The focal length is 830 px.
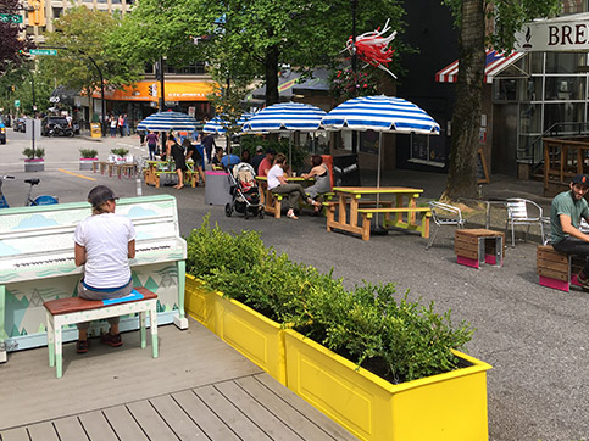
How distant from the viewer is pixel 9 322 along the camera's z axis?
7.64 metres

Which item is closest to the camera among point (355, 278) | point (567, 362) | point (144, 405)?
point (144, 405)

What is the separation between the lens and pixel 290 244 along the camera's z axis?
1429cm

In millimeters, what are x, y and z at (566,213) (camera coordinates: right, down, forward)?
(3350, -83, 10077)

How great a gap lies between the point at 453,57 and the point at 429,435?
22.1 metres

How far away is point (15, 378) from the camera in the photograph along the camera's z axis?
6965mm

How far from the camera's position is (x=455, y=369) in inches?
219

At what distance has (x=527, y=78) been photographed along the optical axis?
78.6 feet

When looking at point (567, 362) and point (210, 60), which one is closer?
point (567, 362)

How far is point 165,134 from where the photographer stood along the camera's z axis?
129 feet

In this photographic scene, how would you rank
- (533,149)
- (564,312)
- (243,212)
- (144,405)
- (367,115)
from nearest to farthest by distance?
(144,405) → (564,312) → (367,115) → (243,212) → (533,149)

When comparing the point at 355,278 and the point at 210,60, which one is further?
the point at 210,60

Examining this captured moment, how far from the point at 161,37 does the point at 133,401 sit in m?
20.9

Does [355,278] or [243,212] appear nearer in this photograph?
[355,278]

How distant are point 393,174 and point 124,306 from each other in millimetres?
20901

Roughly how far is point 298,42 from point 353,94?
12.1 ft

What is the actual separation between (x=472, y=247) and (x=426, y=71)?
16.6m

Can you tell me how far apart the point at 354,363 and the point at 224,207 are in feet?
45.7

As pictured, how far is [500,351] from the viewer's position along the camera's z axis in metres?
7.89

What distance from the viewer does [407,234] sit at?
1541cm

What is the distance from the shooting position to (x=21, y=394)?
21.6 ft

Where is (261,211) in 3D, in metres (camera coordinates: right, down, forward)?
(-0.69, -0.19, 17.55)

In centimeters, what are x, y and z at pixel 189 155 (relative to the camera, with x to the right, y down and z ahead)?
(-321, -200, 2571)
